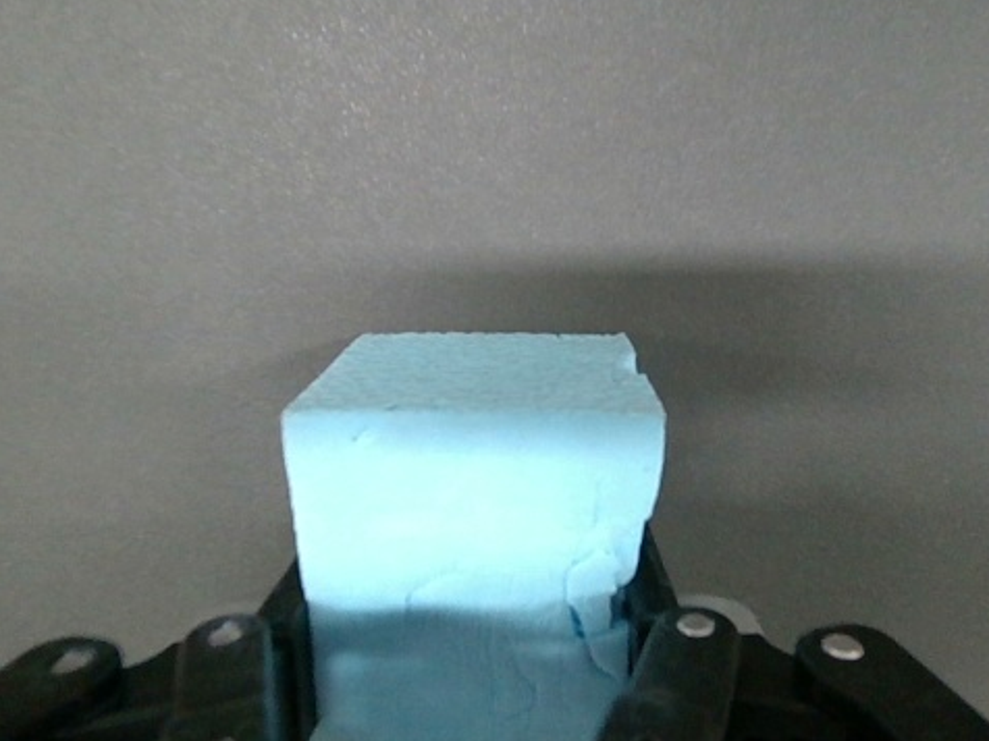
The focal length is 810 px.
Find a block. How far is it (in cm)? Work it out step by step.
Pixel: (472, 472)
Endpoints: (300, 556), (636, 556)
Apparent span = 636 - 300 = 336 px
Real span ≈ 5.1 cm
Distance = focal length * real span / apparent span = 810 * 5.1 / 336 = 12.3 cm
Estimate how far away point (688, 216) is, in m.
0.17
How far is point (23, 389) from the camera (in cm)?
18.0
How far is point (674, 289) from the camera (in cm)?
17.6
